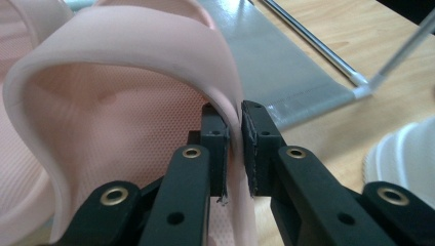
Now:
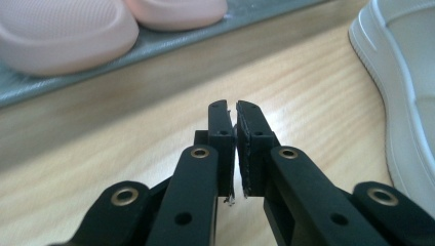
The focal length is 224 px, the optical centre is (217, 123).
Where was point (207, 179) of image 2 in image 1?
on the gripper
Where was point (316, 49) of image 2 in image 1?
hidden
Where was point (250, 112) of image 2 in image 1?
on the gripper
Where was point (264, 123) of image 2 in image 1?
on the gripper
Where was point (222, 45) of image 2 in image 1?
hidden
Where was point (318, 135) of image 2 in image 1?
out of view
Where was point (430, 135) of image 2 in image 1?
out of view
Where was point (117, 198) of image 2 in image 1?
on the gripper
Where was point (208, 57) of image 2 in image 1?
hidden
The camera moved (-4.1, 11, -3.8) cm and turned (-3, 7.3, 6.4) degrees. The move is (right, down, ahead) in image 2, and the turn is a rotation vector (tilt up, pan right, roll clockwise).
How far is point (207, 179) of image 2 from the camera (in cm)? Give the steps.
Same point in image 1: it moves with the camera, so can't triangulate
Depth by eye ≈ 6.2 cm
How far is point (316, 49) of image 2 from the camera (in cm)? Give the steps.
Same point in image 1: hidden, so can't triangulate
Depth by eye ≈ 21.8 cm
